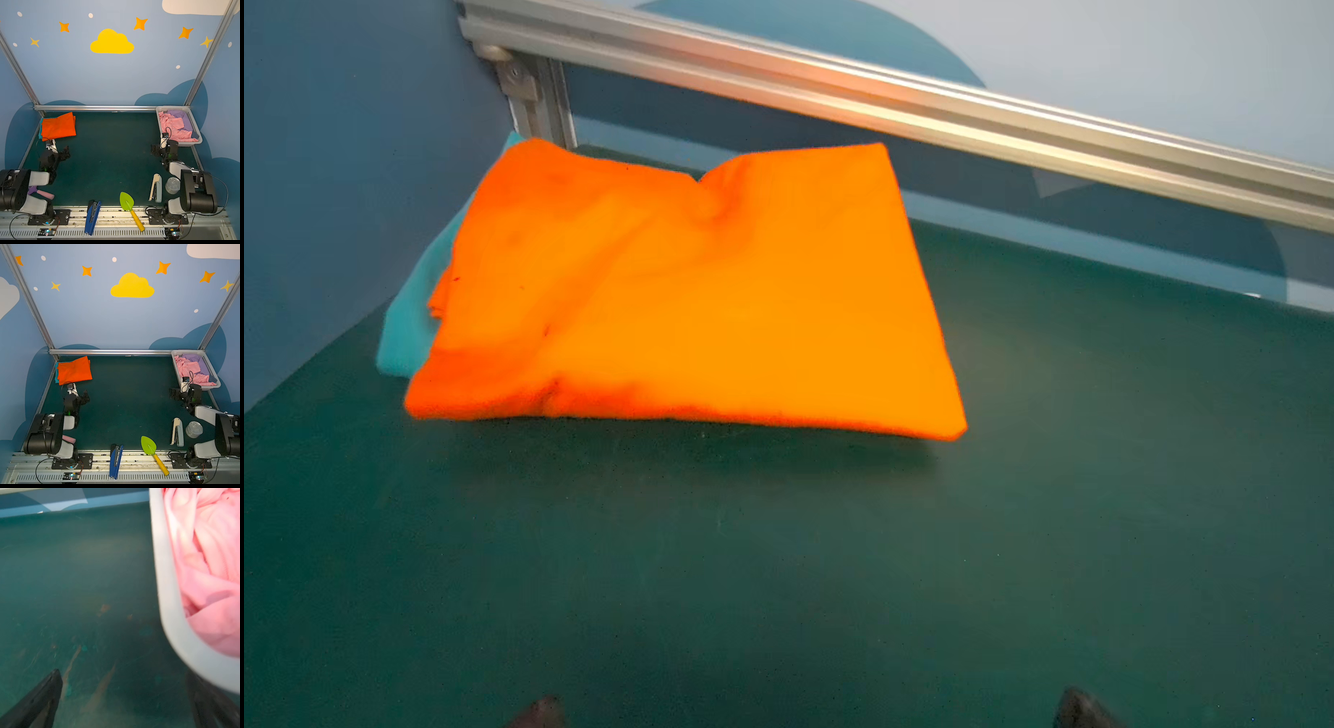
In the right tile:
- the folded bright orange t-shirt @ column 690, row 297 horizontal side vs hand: Left.
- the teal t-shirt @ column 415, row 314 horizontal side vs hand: Left.
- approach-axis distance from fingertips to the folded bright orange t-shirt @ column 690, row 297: 137mm.
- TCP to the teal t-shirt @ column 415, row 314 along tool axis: 142mm.
